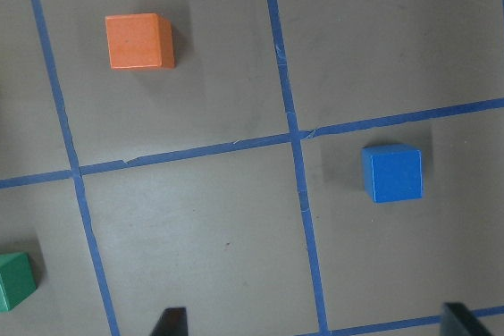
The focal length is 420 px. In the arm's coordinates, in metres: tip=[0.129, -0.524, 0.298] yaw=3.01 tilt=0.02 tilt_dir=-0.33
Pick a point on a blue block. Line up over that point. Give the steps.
Blue block: pixel (390, 166)
Spot straight below the gripper: (296, 187)
Offset right in the picture: about 0.091 m
Offset up in the picture: about 0.026 m
Picture right, in the arm's axes = (cos(yaw), sin(yaw)) = (cos(3.01), sin(3.01)) = (-0.991, 0.131)
Picture up, in the arm's axes = (-sin(yaw), cos(yaw)) = (-0.131, -0.991)
Move = offset right * picture right + offset up * picture up = 0.091 * (-0.991, 0.131) + 0.026 * (-0.131, -0.991) = (-0.094, -0.014) m
Target = tip + move = (0.129, -0.524) + (-0.094, -0.014) = (0.035, -0.538) m
Length of the move = sqrt((-0.094)^2 + (-0.014)^2) = 0.095 m
Lined up before moving (within 0.02 m)? 0.095 >= 0.02, so no
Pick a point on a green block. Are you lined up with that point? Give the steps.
Green block: pixel (13, 282)
Spot straight below the gripper: (296, 187)
Offset right in the picture: about -0.309 m
Offset up in the picture: about -0.094 m
Picture right, in the arm's axes = (cos(yaw), sin(yaw)) = (cos(3.01), sin(3.01)) = (-0.991, 0.131)
Picture up, in the arm's axes = (-sin(yaw), cos(yaw)) = (-0.131, -0.991)
Move = offset right * picture right + offset up * picture up = -0.309 * (-0.991, 0.131) + (-0.094) * (-0.131, -0.991) = (0.319, 0.053) m
Target = tip + move = (0.129, -0.524) + (0.319, 0.053) = (0.448, -0.471) m
Length of the move = sqrt(0.319^2 + 0.053^2) = 0.323 m
Lined up (within 0.02 m)? 0.323 >= 0.02, so no
